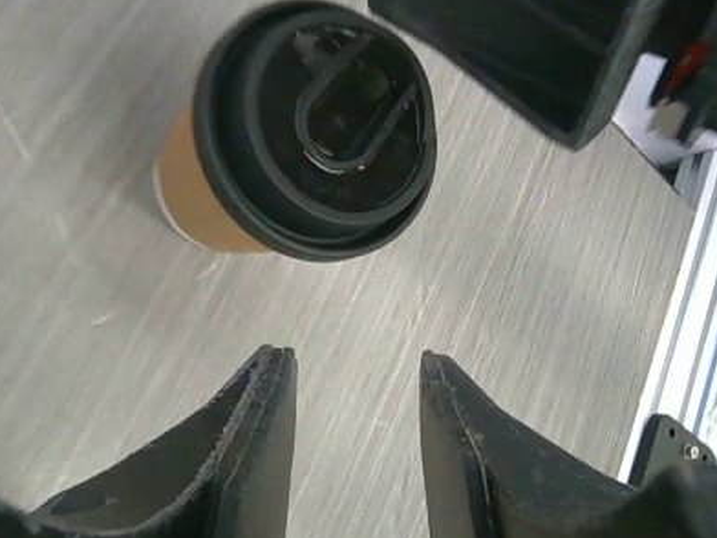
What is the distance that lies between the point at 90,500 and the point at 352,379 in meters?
0.281

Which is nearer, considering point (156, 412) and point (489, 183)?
point (156, 412)

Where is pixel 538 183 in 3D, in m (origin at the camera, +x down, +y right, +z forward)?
(-0.052, 0.110, 0.436)

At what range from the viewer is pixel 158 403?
11.77 inches

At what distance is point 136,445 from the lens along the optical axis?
0.292 metres

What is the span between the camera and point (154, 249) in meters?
0.305

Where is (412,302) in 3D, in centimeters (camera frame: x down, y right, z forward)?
(1.8, 2.8, 37.5)

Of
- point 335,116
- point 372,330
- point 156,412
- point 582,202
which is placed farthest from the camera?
point 582,202

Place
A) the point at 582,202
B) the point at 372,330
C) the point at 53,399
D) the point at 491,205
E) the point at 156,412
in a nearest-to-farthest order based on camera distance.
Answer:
the point at 53,399 < the point at 156,412 < the point at 372,330 < the point at 491,205 < the point at 582,202

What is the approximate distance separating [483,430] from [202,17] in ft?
0.923

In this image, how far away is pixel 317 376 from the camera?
34.0cm

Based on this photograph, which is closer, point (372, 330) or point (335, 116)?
point (335, 116)

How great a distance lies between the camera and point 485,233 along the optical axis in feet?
1.338

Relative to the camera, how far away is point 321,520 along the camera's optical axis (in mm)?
333

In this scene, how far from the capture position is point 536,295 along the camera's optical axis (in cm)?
42.6

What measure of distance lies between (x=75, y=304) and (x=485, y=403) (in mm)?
219

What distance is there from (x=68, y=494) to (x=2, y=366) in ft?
0.719

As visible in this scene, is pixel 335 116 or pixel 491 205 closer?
pixel 335 116

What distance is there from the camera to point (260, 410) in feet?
0.348

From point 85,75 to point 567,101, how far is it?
20.8 cm

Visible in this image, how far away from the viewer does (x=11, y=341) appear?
10.70 inches

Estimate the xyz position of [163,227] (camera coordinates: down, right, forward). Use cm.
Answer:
(-1.7, -8.3, 30.8)

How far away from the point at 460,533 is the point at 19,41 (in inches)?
10.78
